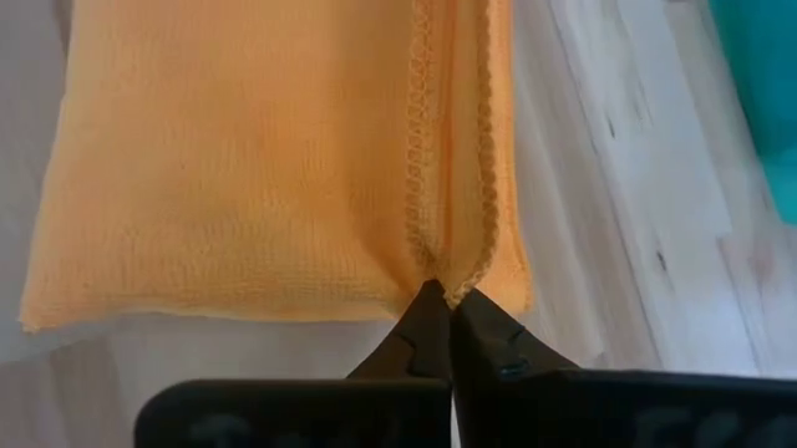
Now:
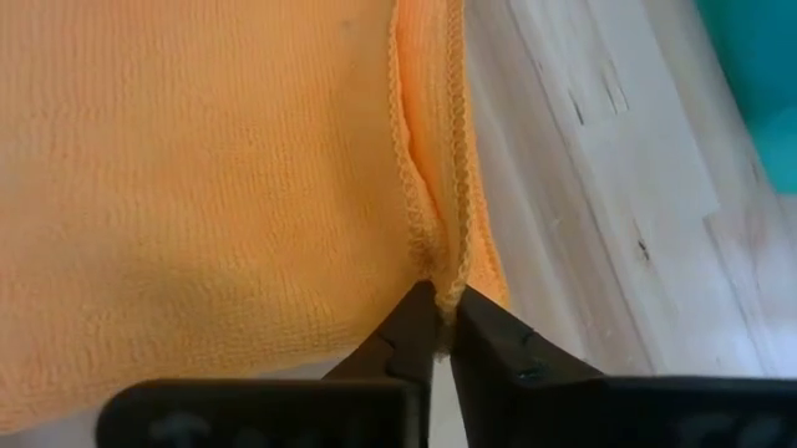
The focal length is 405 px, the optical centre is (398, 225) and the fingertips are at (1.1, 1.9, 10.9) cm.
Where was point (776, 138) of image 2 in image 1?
[786, 173]
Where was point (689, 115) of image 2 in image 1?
[708, 142]
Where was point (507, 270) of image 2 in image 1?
[534, 263]
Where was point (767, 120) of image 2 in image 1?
[780, 156]
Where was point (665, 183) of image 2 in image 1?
[684, 201]
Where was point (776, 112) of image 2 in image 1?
[788, 149]
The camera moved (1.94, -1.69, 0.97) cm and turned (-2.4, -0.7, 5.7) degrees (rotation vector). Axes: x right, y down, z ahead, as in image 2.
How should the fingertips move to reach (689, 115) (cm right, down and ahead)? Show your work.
Same point in image 1: (708, 142)
Lens distortion: small
With the camera's turn undone = (708, 142) rotated by (2.4, 0.7, -5.7) degrees = (709, 92)
Shift in y = 92 - 115 = -23 px
Pixels from centre = 92 - 225 = -133 px
Depth = (focal length * move down - pixels from centre * move ahead) / shift = (405 * (-1.69) - (-133) * 0.97) / (-23) = (-684.45 - (-129.01)) / (-23) = -555.44 / (-23) = 24.1 cm
Right of the camera ≈ 17.5 cm
Down from the camera ≈ -6.7 cm
Offset = (right, down, depth) - fingertips = (17.5, -6.7, 24.1) - (1.1, 1.9, 10.9) = (16.4, -8.6, 13.2) cm
Would closing now pinch that exact spot? no
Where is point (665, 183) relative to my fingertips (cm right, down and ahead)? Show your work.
Same point in image 1: (684, 201)
Lens distortion: small
With the camera's turn undone = (684, 201) rotated by (2.4, 0.7, -5.7) degrees = (688, 155)
Shift in y = 155 - 183 = -28 px
Pixels from centre = 155 - 225 = -70 px
Depth = (focal length * move down - pixels from centre * move ahead) / shift = (405 * (-1.69) - (-70) * 0.97) / (-28) = (-684.45 - (-67.9)) / (-28) = -616.55 / (-28) = 22.0 cm
Right of the camera ≈ 14.7 cm
Down from the camera ≈ -2.3 cm
Offset = (right, down, depth) - fingertips = (14.7, -2.3, 22.0) - (1.1, 1.9, 10.9) = (13.6, -4.2, 11.1) cm
Would closing now pinch that exact spot? no
